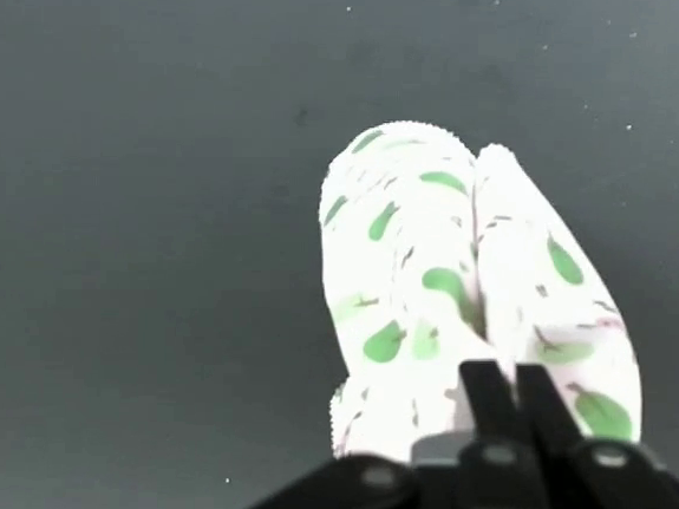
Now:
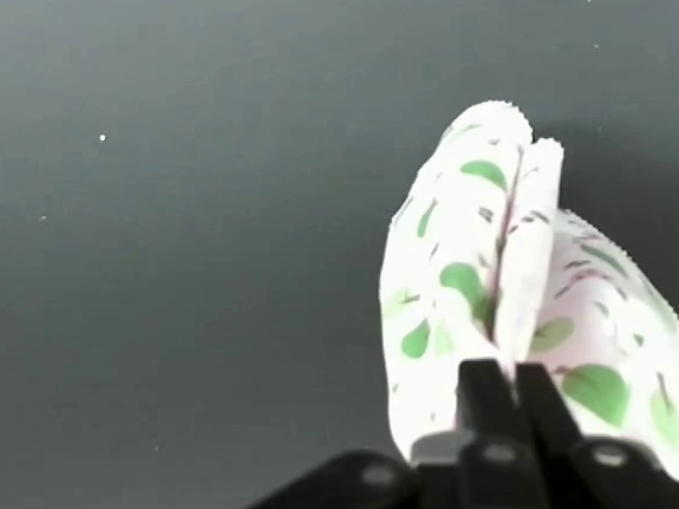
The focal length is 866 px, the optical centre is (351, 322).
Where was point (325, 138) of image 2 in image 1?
out of view
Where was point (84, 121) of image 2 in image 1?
out of view
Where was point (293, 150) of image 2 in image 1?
out of view
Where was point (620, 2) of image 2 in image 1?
out of view
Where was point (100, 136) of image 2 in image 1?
out of view
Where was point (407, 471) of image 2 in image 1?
on the gripper
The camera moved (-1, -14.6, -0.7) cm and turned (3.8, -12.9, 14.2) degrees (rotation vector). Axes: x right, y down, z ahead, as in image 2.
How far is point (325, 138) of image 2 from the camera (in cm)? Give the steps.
Same point in image 1: out of view, so can't triangulate
Depth by eye ≈ 37.7 cm
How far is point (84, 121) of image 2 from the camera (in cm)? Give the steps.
Same point in image 1: out of view, so can't triangulate
Depth by eye ≈ 40.2 cm
